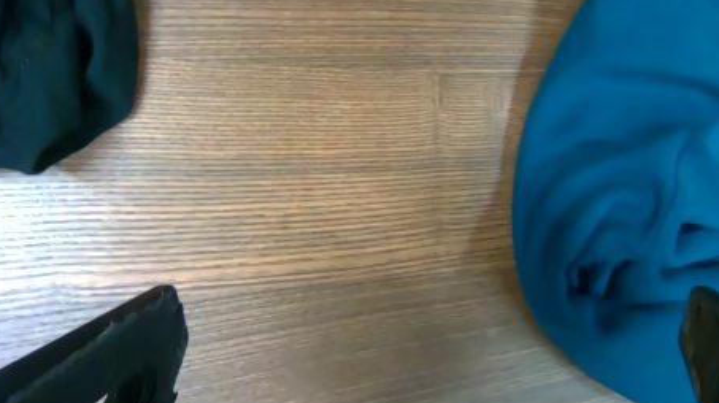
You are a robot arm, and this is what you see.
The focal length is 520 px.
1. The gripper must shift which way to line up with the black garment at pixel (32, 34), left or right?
Should be left.
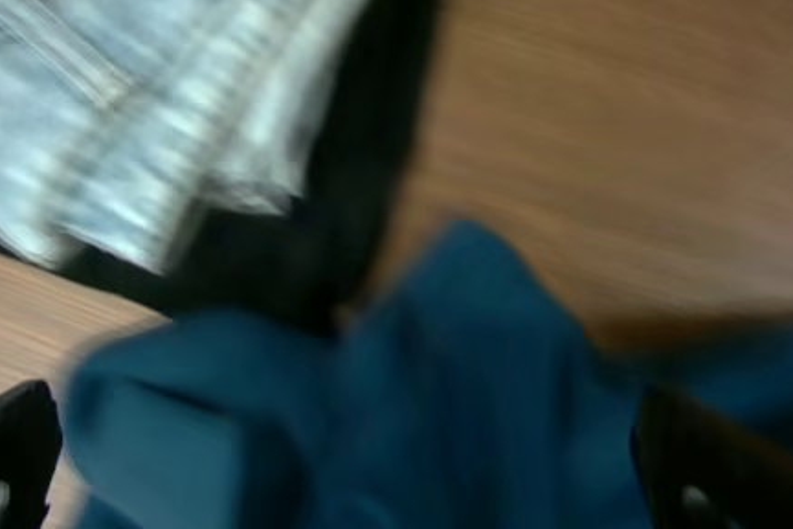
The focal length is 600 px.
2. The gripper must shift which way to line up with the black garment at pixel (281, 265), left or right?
Should be left.
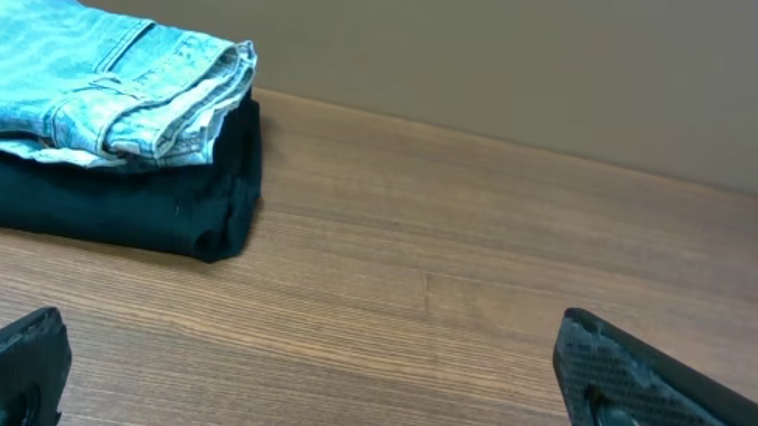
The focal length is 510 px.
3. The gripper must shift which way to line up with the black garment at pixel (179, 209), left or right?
Should be left.
